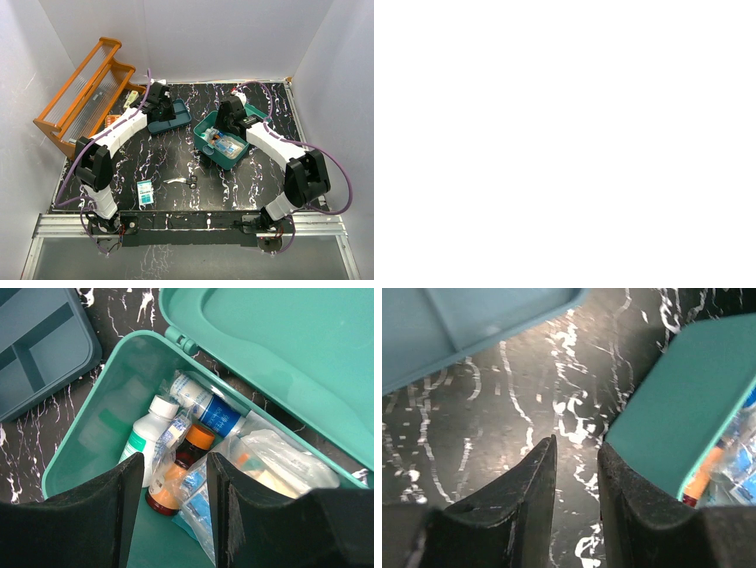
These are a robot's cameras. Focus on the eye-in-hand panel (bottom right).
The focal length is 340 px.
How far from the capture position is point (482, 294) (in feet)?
0.80

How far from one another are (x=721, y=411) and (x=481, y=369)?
17.2 centimetres

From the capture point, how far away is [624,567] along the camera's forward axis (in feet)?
0.21

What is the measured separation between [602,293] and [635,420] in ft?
0.35

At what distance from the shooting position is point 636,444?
9.60 inches

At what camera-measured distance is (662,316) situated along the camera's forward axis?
0.29 metres

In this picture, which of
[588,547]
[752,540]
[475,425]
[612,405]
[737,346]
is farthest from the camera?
[588,547]

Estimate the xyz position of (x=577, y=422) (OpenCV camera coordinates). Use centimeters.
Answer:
(0.8, -0.5, 29.0)

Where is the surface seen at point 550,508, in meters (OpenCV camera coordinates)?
(-0.007, 0.031, 0.131)

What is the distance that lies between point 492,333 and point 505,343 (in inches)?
0.48

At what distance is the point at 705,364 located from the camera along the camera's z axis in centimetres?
22.6

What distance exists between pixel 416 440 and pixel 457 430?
30mm

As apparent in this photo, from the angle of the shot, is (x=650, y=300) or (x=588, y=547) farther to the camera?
(x=588, y=547)

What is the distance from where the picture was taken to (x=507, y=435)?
0.904 ft

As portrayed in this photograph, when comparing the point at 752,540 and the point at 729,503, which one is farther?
the point at 729,503

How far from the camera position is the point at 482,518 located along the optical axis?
0.228 ft

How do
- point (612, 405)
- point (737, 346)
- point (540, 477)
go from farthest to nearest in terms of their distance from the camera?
point (612, 405) > point (737, 346) > point (540, 477)

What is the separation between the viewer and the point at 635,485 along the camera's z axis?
0.09m

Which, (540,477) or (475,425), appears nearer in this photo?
(540,477)

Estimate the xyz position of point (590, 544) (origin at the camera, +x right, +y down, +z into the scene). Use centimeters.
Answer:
(2.1, 10.9, 32.1)

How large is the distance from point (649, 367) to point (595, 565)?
193mm

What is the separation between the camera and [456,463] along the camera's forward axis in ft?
0.88

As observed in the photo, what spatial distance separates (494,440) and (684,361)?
0.16 m
